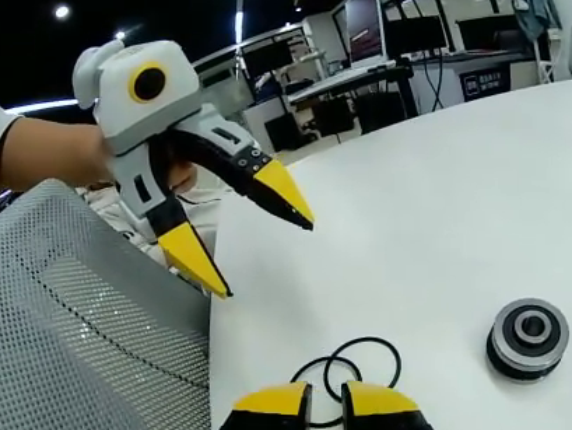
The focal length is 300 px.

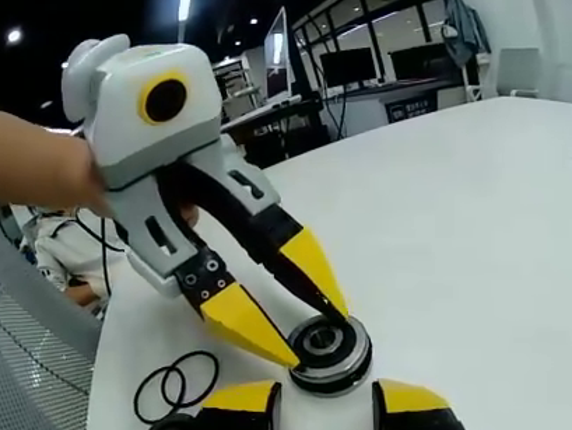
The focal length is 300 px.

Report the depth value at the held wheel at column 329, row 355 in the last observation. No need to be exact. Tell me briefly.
The held wheel at column 329, row 355 in the last observation sits about 12 centimeters away.
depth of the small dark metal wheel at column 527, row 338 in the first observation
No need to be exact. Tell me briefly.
9 centimeters or so.
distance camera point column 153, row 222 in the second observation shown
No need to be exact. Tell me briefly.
Its depth is about 14 centimeters.
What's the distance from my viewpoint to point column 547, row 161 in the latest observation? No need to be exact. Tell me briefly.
Around 25 centimeters.
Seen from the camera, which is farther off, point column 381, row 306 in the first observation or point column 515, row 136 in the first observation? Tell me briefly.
Point column 515, row 136 in the first observation is the more distant one.
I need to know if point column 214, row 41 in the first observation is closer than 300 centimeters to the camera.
No
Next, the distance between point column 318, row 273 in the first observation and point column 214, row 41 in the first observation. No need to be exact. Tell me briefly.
approx 524 centimeters
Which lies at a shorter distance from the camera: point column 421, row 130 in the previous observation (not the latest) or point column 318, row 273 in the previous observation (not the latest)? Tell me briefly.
Point column 318, row 273 in the previous observation (not the latest).
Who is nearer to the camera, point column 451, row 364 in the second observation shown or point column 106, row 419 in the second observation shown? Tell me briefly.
Point column 451, row 364 in the second observation shown.
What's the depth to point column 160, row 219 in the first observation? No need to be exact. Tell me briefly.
Close to 16 centimeters.
